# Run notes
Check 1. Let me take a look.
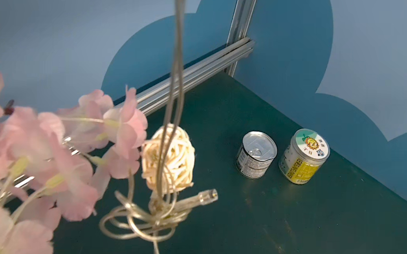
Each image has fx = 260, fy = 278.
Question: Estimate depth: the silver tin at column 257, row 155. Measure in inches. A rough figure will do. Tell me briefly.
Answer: 21 inches.

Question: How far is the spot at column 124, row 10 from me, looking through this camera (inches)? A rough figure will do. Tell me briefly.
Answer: Roughly 17 inches.

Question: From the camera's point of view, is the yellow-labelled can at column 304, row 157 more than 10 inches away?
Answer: yes

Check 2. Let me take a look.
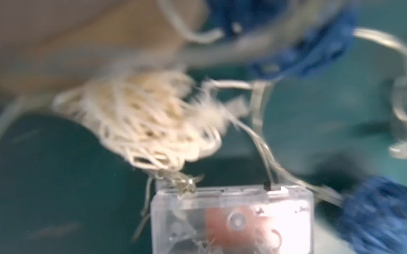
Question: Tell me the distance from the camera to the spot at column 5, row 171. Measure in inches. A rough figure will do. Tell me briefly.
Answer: Maybe 4 inches.

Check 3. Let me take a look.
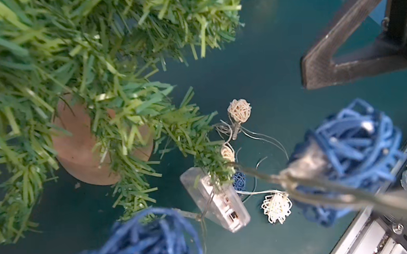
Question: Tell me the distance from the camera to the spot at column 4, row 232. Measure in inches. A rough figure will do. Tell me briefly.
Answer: Close to 6 inches.

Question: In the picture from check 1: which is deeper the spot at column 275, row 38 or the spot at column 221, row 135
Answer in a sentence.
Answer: The spot at column 275, row 38 is the farther one.

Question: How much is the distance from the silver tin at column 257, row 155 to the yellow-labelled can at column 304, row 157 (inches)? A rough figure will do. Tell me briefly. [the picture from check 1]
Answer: Around 4 inches.

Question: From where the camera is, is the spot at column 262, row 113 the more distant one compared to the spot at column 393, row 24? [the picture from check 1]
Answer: yes

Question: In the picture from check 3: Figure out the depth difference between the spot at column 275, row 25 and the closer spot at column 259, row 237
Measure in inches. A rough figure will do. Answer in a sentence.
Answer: My estimate is 7 inches.

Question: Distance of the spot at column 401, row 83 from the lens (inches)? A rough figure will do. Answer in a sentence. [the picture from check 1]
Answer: Its depth is about 21 inches.

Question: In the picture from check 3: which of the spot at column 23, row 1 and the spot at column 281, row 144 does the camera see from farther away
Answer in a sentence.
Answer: The spot at column 281, row 144 is farther.

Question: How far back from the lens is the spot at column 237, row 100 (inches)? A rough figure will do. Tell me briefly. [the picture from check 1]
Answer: Looks like 27 inches.

